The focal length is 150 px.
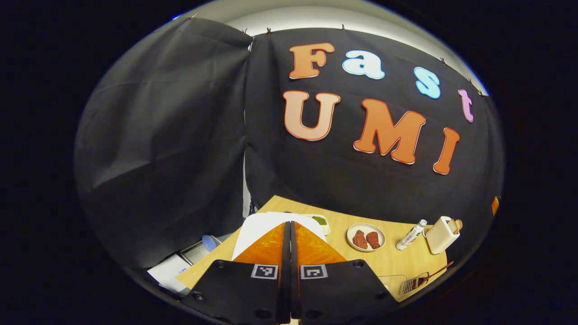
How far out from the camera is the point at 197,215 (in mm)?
671

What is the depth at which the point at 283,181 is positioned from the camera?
970 mm

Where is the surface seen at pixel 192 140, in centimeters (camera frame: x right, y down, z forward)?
(-46.2, -13.6, 57.0)

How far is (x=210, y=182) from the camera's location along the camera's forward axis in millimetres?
761

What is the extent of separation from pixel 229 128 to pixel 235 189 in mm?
513

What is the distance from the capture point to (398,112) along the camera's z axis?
51.3cm

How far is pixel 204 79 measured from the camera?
0.51m

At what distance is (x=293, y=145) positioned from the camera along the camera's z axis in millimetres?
860

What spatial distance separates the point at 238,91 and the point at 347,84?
0.67m

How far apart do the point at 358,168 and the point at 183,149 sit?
870 mm

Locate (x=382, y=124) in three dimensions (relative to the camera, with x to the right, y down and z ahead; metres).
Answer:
(0.458, -0.229, 0.572)

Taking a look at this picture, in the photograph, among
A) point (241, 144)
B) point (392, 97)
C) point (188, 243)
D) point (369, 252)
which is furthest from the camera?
point (241, 144)

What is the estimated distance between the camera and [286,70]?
724 mm

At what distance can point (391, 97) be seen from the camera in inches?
19.92

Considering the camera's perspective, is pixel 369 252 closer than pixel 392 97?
Yes

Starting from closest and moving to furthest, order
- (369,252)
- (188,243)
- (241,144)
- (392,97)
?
(369,252) → (392,97) → (188,243) → (241,144)

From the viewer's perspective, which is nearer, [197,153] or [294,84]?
[197,153]

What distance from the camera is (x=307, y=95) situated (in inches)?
28.50

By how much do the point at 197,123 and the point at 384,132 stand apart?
91.0 centimetres

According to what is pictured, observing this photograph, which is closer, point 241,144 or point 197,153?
point 197,153

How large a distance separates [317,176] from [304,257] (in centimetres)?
76.5

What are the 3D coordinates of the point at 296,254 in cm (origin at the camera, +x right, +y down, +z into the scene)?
(0.6, 7.2, 8.6)

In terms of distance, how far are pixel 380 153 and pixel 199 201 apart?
101.5 cm
